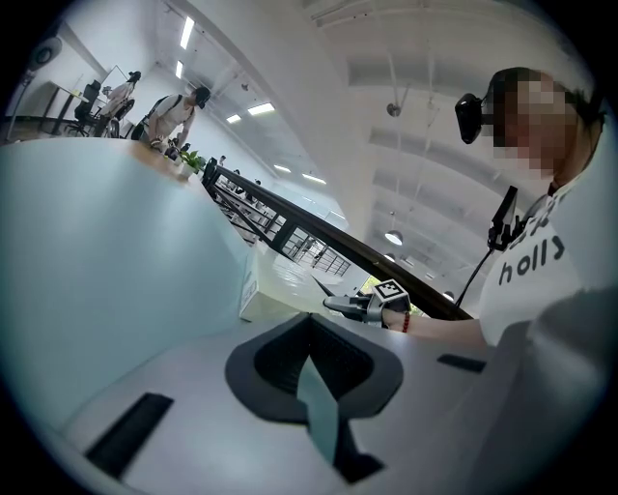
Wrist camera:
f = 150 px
Prompt: Between the spot at pixel (x=423, y=210) and the spot at pixel (x=372, y=311), which is nearer the lens?
Response: Should be the spot at pixel (x=372, y=311).

Prompt: Distance between the spot at pixel (x=347, y=307) and the spot at pixel (x=263, y=306) please
Give it in millimeters.
Response: Roughly 173 millimeters in a straight line.

Prompt: Estimate depth: the spot at pixel (x=311, y=290). Give it in millimeters.
Response: It's 370 millimeters away.

Prompt: Is the distance from the camera to the spot at pixel (x=230, y=325) greater than the distance to the spot at pixel (x=347, y=307)?
Response: No

Prompt: I need to know: is the spot at pixel (x=270, y=276) over 200 millimeters from the camera?
Response: Yes

Prompt: Work out how far the spot at pixel (x=263, y=306) is from the camera's viewpoint. Give it in millimeters.
Response: The spot at pixel (x=263, y=306) sits about 215 millimeters away.

Prompt: I want to know how far the spot at pixel (x=372, y=311) is from the spot at pixel (x=230, y=325). Give it in millimeters.
Response: 251 millimeters

Prompt: What's the spatial distance between the spot at pixel (x=423, y=210) and the spot at pixel (x=311, y=290)? Give it in millimeters.
Response: 4645 millimeters or so.

